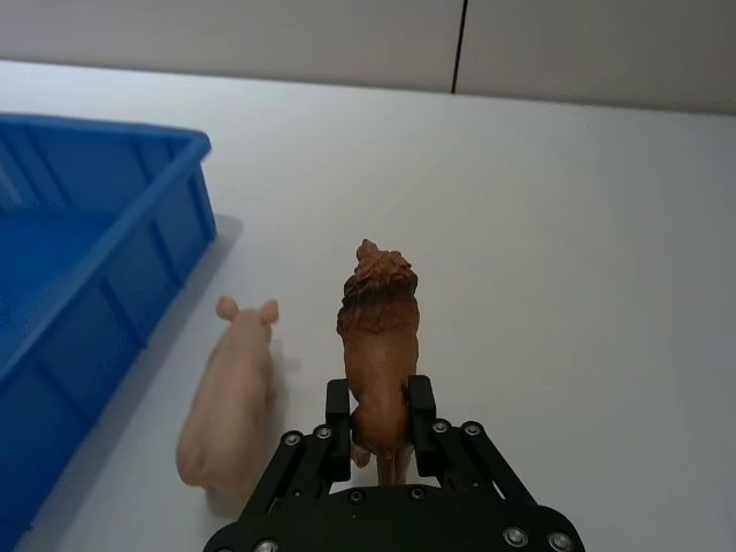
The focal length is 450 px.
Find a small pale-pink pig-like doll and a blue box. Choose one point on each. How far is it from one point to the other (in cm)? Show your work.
Small pale-pink pig-like doll: at (221, 439), depth: about 16.6 cm
Blue box: at (119, 258), depth: about 21.4 cm
Offset across the image: about 9.4 cm
Depth offset = 21.4 - 16.6 = 4.8 cm
Straight-line distance = sqrt(offset across the image^2 + depth offset^2) = sqrt(9.4^2 + 4.8^2) = 10.6 cm
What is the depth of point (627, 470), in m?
0.207
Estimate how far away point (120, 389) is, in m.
0.235
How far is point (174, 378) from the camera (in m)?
0.241
